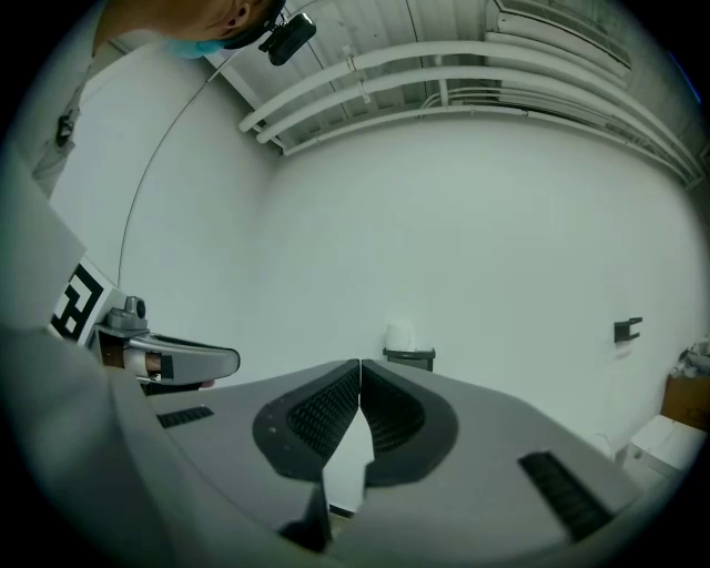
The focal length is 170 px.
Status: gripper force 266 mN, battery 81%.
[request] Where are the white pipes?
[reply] The white pipes run along the top of the wall, just below the ceiling.
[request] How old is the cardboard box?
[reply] The photo can't show how old the cardboard box is.
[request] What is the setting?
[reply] It is an indoor room with plain white walls and exposed pipes near the ceiling.
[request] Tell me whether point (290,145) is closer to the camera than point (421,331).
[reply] no
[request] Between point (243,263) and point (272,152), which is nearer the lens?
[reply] point (243,263)
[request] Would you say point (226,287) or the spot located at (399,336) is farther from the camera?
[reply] point (226,287)
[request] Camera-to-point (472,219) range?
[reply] 666 millimeters
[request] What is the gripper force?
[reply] The gripper force is 266 mN.
